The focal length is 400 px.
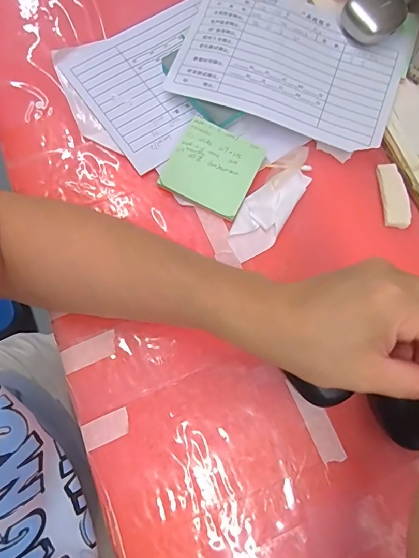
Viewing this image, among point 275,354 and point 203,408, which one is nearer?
point 275,354

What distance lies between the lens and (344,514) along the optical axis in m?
0.307

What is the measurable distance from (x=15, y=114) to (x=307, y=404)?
0.372 m

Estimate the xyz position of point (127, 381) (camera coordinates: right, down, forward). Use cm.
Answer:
(-6.6, 8.2, 31.9)

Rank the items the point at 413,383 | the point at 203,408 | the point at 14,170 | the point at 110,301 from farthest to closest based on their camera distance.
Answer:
the point at 14,170
the point at 203,408
the point at 110,301
the point at 413,383

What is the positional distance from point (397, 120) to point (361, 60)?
0.071 meters

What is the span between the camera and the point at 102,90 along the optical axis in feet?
1.246

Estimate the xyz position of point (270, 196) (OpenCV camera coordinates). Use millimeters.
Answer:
(57, -77, 364)

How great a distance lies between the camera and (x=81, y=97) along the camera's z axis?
38.0 cm

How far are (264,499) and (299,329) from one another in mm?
163

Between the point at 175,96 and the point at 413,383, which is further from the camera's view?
the point at 175,96

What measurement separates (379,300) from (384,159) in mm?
229

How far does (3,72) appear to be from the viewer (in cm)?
39.0

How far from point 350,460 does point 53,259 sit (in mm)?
271

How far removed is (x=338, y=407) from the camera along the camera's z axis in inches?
12.76

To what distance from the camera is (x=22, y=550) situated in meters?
0.228

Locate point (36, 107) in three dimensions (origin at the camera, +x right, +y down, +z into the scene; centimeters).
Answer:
(-16.6, -16.5, 37.5)

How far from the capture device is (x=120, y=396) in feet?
1.036

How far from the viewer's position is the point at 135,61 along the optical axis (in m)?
0.391

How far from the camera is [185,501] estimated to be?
299 mm

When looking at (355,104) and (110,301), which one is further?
(355,104)

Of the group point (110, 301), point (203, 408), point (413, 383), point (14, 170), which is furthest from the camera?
point (14, 170)

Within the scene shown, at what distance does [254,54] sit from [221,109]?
0.064 m
